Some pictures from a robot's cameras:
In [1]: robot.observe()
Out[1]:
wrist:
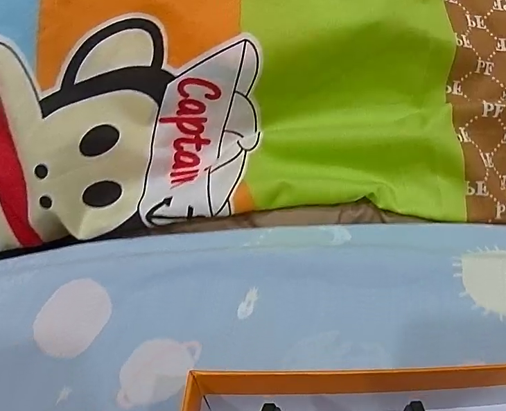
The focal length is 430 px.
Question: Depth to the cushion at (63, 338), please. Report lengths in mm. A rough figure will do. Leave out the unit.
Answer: 198

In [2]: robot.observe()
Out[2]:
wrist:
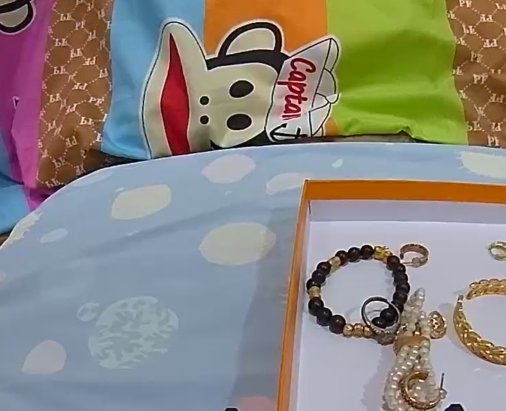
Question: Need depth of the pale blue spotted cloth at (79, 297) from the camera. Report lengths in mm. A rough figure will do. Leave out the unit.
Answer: 252

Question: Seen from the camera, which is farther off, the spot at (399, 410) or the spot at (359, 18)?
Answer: spot at (359, 18)

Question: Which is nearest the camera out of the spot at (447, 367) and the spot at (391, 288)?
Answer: spot at (447, 367)

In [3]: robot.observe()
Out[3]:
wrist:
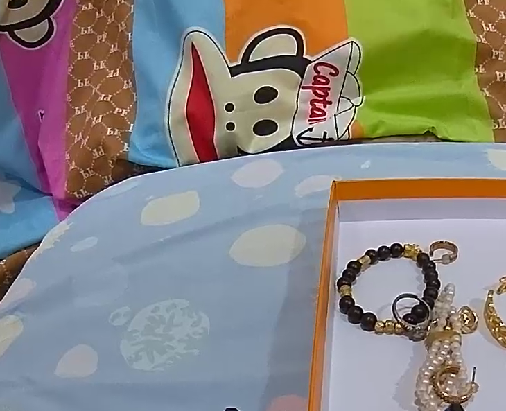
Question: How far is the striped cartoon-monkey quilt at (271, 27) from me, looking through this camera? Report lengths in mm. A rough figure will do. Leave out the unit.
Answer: 448

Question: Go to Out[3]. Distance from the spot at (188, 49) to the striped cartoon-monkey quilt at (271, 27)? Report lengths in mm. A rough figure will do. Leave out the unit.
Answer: 91

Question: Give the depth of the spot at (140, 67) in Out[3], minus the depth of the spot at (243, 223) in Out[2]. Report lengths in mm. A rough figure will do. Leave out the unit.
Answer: 184

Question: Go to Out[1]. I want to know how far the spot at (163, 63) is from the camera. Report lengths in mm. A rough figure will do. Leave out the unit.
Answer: 264

